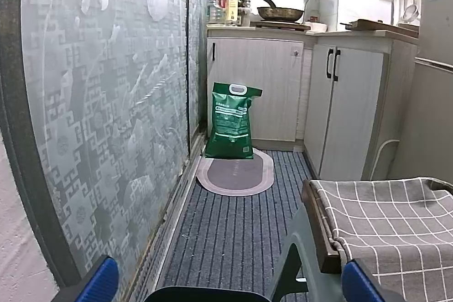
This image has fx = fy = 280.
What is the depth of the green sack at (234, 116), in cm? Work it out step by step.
Real size ~ 42.3 cm
Opposite edges: (229, 158), (238, 84)
Size in the image = sqrt((238 - 229)**2 + (158 - 84)**2) = 75 px
Depth = focal length * real size / size in the image = 280 * 42.3 / 75 = 157.9 cm
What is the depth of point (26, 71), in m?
0.24
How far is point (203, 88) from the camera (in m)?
1.68
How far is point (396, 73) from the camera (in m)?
0.62
